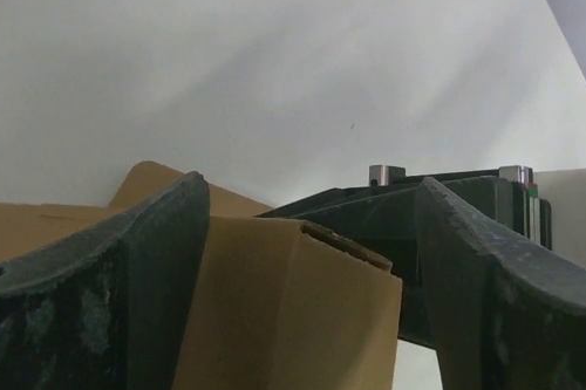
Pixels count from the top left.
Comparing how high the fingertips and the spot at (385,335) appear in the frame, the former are higher.
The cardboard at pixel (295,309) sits 4 cm from the gripper's fingertips.
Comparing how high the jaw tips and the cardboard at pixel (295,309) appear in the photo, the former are higher.
